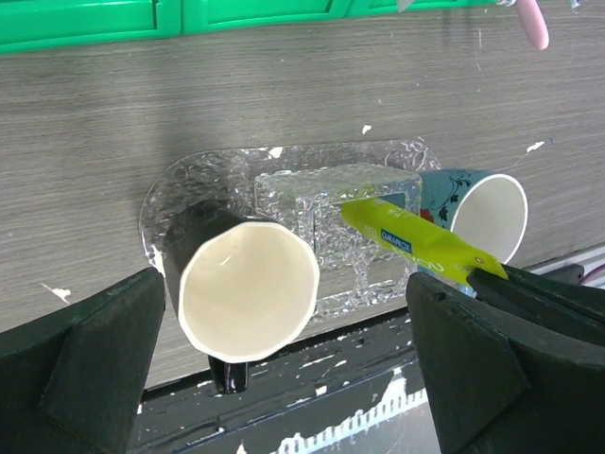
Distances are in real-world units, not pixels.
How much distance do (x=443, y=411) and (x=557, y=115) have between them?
47.9 cm

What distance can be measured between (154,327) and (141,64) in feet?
0.692

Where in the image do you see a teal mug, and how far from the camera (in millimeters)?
[481, 214], 351 millimeters

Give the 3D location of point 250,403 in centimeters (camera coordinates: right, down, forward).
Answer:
(-5.0, 16.7, 38.4)

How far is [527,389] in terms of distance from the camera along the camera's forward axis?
0.075 m

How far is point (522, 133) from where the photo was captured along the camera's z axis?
0.460 m

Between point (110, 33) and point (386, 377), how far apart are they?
410 mm

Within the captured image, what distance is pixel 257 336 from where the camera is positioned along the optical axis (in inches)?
9.44

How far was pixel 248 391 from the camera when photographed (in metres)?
0.380

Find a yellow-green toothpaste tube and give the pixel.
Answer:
(405, 241)

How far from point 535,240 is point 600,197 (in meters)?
0.130

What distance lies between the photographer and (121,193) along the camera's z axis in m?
0.291

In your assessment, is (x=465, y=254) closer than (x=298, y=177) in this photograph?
Yes

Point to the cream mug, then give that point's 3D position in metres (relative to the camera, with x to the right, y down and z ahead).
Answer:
[246,293], at (-0.033, 0.038, 0.235)

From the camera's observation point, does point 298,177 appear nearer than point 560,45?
Yes

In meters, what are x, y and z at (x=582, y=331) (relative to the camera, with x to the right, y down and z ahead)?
(0.114, 0.042, 0.168)

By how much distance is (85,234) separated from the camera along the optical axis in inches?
11.31

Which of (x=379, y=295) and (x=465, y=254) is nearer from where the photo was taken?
(x=465, y=254)

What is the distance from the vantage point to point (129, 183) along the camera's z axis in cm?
29.2

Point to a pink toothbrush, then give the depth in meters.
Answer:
(533, 19), 0.323 meters

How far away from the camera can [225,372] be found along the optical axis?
0.249 metres

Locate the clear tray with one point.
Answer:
(198, 180)
